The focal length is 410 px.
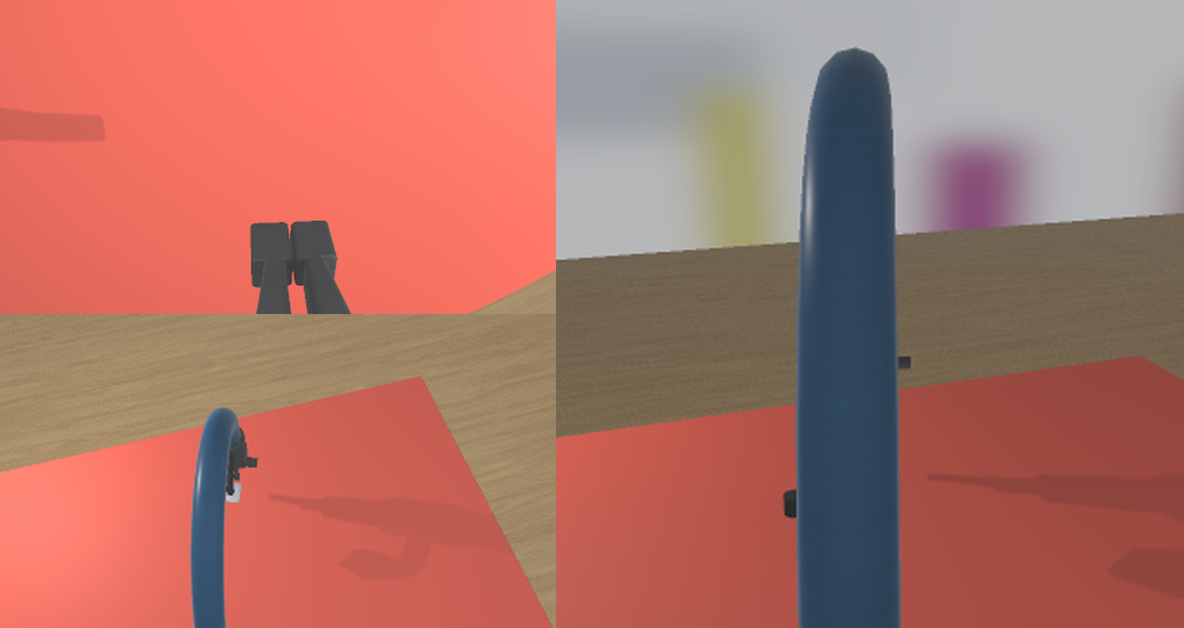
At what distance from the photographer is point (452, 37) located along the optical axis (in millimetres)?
145

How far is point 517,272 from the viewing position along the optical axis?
228mm

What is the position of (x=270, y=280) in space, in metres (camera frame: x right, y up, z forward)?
(-0.001, -0.027, 0.085)

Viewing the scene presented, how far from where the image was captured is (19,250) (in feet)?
0.591

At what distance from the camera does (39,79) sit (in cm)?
13.7

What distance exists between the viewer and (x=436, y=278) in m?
0.217

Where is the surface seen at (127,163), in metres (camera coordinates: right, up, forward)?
(-0.062, -0.003, 0.159)

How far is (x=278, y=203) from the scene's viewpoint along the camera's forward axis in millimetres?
177

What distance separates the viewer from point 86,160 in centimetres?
15.7

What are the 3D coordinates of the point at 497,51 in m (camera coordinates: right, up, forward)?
(0.092, 0.042, 0.149)

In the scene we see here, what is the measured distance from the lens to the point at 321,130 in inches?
6.30

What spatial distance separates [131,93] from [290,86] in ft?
0.196

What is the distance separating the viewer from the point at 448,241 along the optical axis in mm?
202
